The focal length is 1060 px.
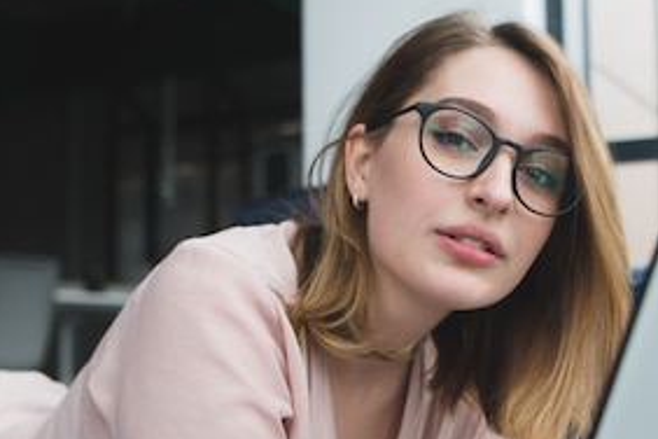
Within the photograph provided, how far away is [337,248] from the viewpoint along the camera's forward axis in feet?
3.64

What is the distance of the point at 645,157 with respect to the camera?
96.2 inches

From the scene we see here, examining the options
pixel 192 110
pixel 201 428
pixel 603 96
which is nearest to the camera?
pixel 201 428

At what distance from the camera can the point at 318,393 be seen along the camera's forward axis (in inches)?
42.5

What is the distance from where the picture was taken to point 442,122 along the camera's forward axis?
101cm

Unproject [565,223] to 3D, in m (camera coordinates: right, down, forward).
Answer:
(0.26, 0.00, 1.13)

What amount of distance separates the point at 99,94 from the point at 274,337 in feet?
30.9

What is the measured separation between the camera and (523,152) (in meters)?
1.01

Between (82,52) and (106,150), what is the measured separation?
1.32 m

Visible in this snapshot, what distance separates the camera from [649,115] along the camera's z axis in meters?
2.64

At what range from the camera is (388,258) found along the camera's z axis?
3.42 ft

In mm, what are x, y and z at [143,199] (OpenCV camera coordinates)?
(-1630, -168, 9595)

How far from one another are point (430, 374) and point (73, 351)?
16.0 ft

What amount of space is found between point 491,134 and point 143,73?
7568 mm

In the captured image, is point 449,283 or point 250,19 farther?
point 250,19

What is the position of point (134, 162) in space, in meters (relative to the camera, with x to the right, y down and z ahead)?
(-1.74, -0.51, 9.77)

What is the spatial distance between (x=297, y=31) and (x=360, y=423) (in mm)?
6275

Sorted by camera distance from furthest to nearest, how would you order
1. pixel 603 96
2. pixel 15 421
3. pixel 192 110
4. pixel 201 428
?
1. pixel 192 110
2. pixel 603 96
3. pixel 15 421
4. pixel 201 428

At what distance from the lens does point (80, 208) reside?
10.0 metres

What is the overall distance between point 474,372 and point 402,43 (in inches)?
15.9

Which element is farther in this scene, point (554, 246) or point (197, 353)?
point (554, 246)

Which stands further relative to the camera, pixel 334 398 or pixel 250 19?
pixel 250 19

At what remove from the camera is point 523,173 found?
1.01 m
